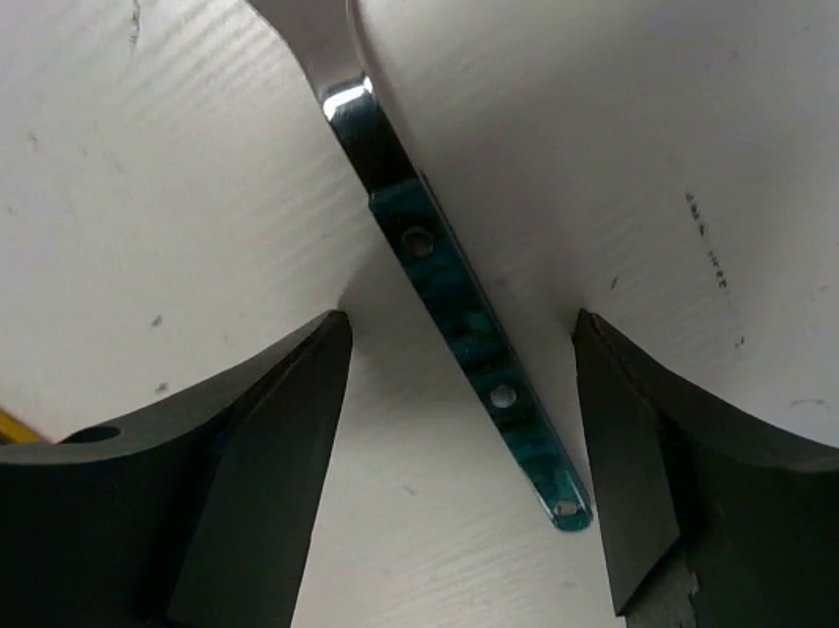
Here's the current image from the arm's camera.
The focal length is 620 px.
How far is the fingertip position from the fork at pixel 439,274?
20 millimeters
